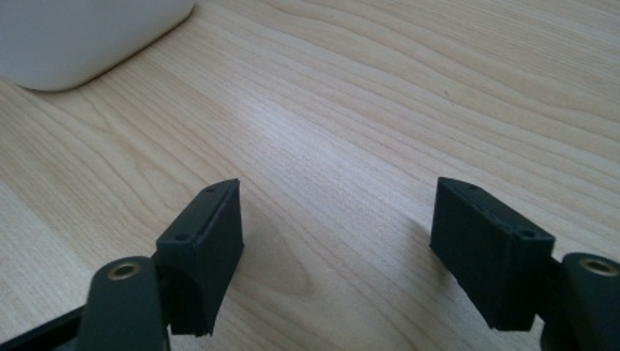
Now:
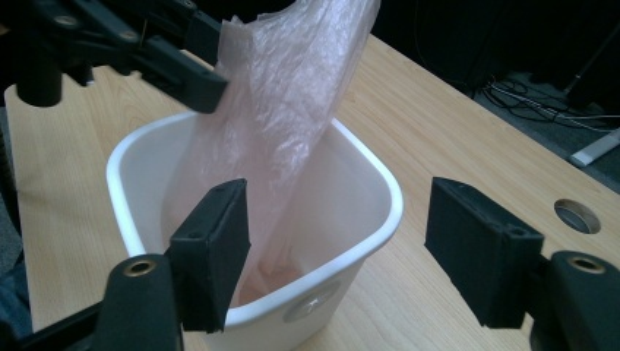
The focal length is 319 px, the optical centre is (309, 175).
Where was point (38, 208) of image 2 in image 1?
out of view
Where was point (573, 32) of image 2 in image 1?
out of view
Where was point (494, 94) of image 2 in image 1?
out of view
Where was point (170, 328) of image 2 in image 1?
on the gripper
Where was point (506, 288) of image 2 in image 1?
on the gripper
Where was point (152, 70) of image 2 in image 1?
moved
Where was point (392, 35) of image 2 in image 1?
out of view
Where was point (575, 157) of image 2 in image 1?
out of view
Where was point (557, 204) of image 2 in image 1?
out of view
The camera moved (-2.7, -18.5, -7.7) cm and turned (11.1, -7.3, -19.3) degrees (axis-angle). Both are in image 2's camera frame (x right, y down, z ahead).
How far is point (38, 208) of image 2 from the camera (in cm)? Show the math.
In image 1: out of view, so can't triangulate
Depth by eye ≈ 31.2 cm
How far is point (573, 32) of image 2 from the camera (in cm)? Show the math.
In image 1: out of view, so can't triangulate
Depth by eye ≈ 172.4 cm
